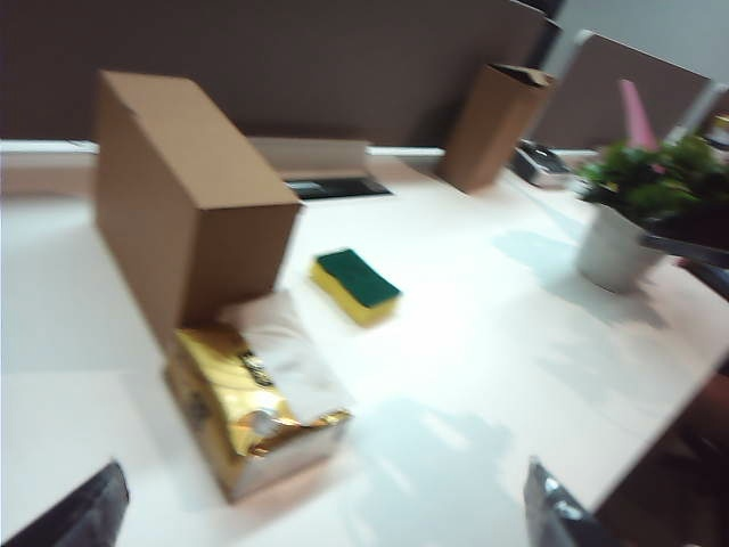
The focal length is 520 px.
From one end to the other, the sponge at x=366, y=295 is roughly 11 centimetres.
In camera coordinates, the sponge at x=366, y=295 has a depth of 61 centimetres.
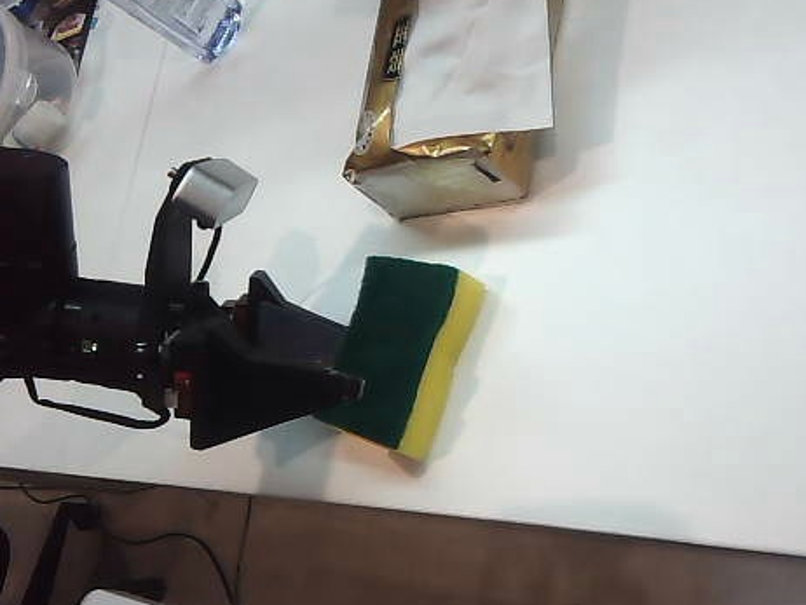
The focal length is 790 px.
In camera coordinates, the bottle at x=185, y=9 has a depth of 66 centimetres.
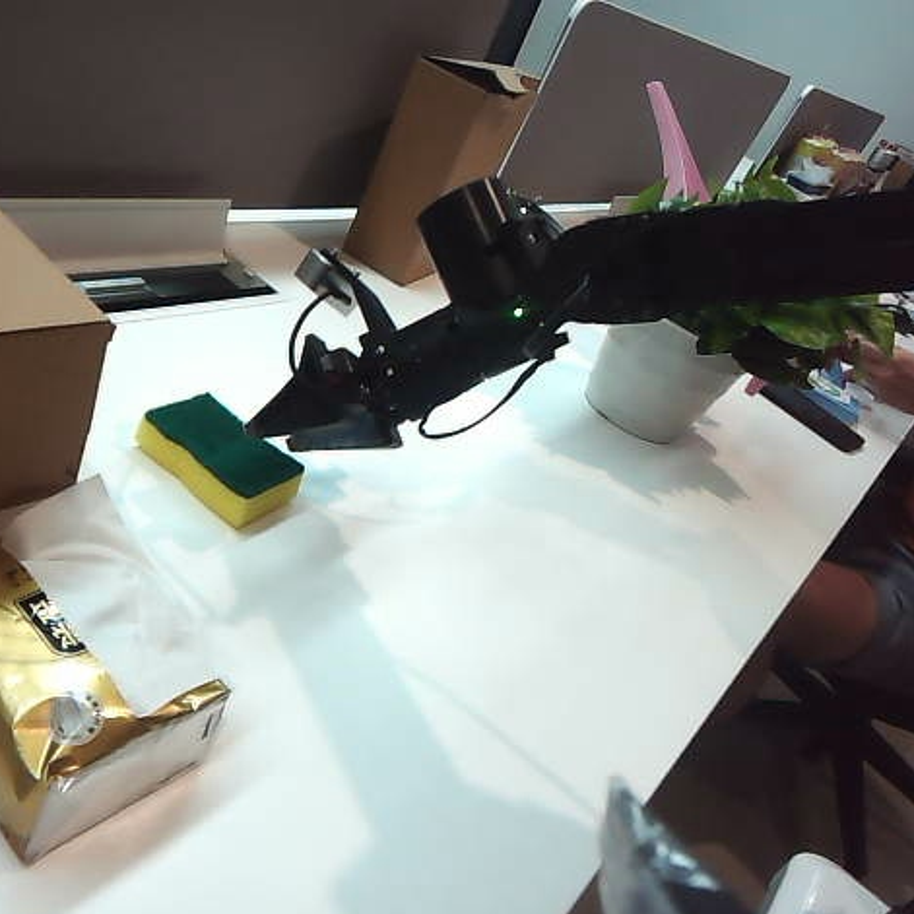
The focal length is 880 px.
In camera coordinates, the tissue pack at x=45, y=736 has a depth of 36 centimetres.
